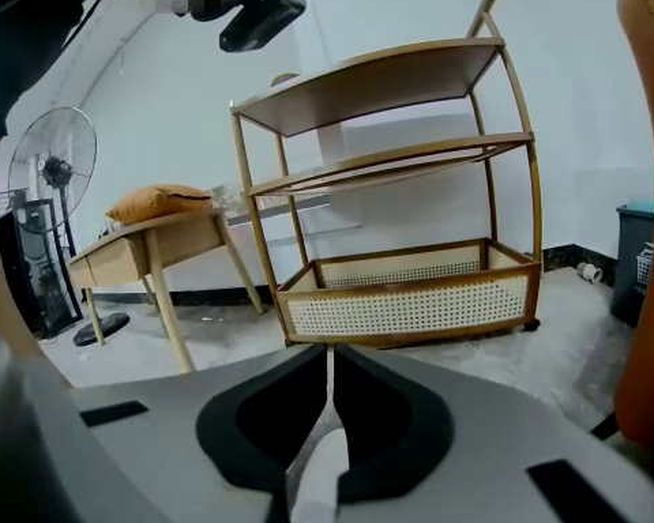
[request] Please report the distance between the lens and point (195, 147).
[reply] Approximately 99.0 centimetres.
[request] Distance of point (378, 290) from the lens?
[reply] Approximately 43.9 centimetres.
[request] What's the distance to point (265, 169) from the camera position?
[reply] Approximately 94.2 centimetres.
